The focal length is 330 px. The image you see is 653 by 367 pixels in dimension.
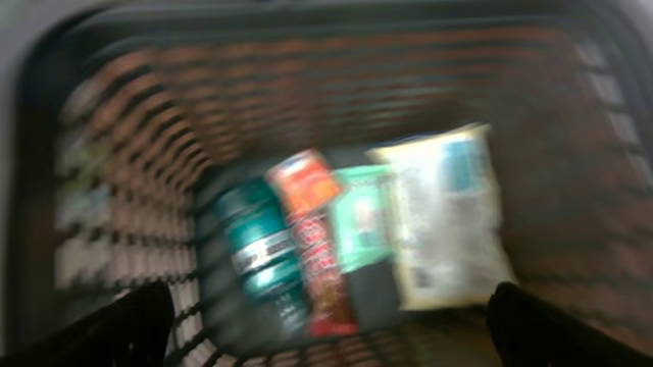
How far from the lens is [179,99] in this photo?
271mm

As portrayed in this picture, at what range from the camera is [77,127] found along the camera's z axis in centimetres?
22.5

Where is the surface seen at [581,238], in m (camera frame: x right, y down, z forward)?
(0.226, 0.049, 0.294)

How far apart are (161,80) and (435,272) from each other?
341 millimetres

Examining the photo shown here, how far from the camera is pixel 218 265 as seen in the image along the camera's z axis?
15.49 inches

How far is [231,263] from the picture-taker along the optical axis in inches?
15.60

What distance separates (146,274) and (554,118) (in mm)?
391

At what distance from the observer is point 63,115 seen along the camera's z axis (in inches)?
8.45

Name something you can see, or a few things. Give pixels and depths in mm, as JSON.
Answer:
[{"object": "teal bottle", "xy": [255, 250], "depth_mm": 377}, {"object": "red wrapper", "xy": [310, 240], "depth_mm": 402}, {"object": "white packet", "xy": [443, 220], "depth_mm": 402}]

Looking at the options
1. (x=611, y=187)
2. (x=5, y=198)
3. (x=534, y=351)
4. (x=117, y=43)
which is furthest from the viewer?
(x=611, y=187)

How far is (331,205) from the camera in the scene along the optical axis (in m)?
0.414

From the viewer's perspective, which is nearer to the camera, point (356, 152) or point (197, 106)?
point (197, 106)

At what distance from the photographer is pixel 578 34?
0.827 feet

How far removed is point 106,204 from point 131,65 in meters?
0.103

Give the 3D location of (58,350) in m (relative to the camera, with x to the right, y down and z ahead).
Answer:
(-0.049, 0.030, 0.059)

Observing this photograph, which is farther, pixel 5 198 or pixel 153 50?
pixel 153 50

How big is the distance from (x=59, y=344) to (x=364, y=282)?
36.9 centimetres

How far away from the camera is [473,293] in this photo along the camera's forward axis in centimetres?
38.6
